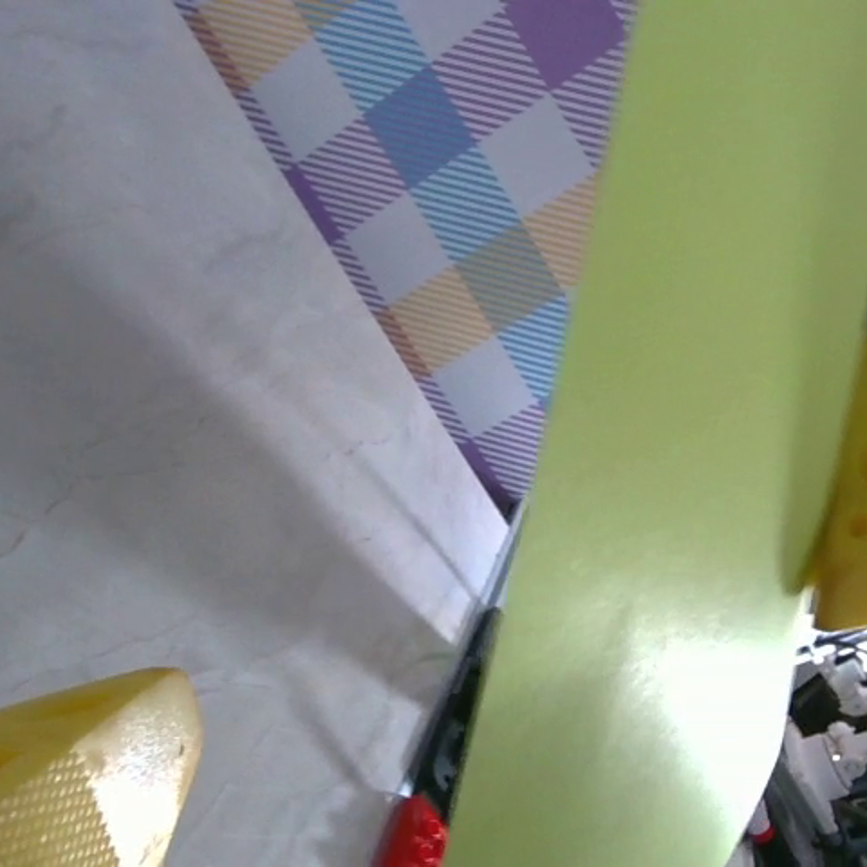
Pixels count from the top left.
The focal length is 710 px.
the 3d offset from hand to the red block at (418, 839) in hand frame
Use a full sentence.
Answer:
The end effector reaches the red block at (418, 839) with its fingertips after moving 61 mm left, 304 mm down and 188 mm forward.
